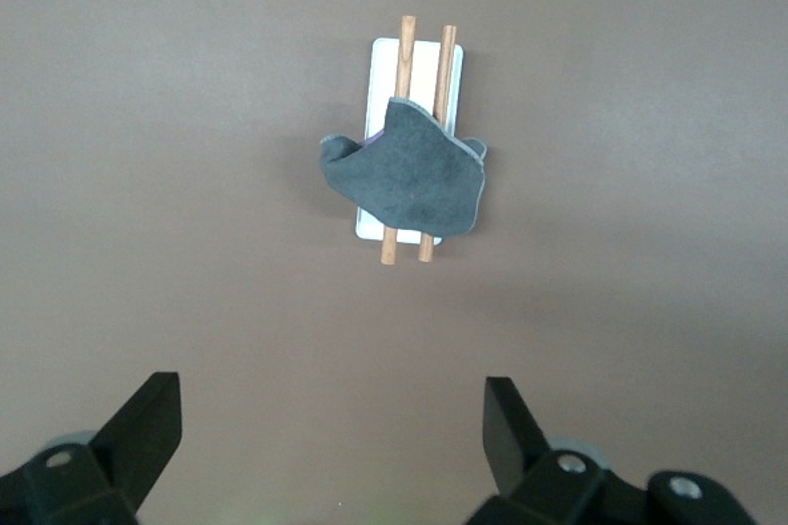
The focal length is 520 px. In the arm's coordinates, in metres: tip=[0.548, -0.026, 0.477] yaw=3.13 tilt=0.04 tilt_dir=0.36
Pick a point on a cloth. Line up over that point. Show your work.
Cloth: at (417, 178)
Going straight down, the gripper lands at: (373, 221)
Offset right in the image ≈ 0.047 m
Offset up in the image ≈ 0.058 m
Image right, in the arm's axes = (cos(yaw), sin(yaw)) = (cos(3.13), sin(3.13)) = (-1.000, 0.012)
Image up, in the arm's axes = (-sin(yaw), cos(yaw)) = (-0.012, -1.000)
Move = offset right × image right + offset up × image up = 0.047 × (-1.000, 0.012) + 0.058 × (-0.012, -1.000) = (-0.048, -0.057) m
Target = tip + move = (0.548, -0.026) + (-0.048, -0.057) = (0.500, -0.083) m
Length of the move = √((-0.048)² + (-0.057)²) = 0.075 m
Lined up before moving (within 0.02 m)? 0.075 ≥ 0.02, so no
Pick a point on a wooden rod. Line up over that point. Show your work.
Wooden rod: at (407, 23)
Going straight down, the gripper lands at: (373, 221)
Offset right in the image ≈ 0.041 m
Offset up in the image ≈ 0.204 m
Image right, in the arm's axes = (cos(yaw), sin(yaw)) = (cos(3.13), sin(3.13)) = (-1.000, 0.012)
Image up, in the arm's axes = (-sin(yaw), cos(yaw)) = (-0.012, -1.000)
Move = offset right × image right + offset up × image up = 0.041 × (-1.000, 0.012) + 0.204 × (-0.012, -1.000) = (-0.043, -0.204) m
Target = tip + move = (0.548, -0.026) + (-0.043, -0.204) = (0.505, -0.230) m
Length of the move = √((-0.043)² + (-0.204)²) = 0.208 m
Lined up before moving (within 0.02 m)? 0.208 ≥ 0.02, so no
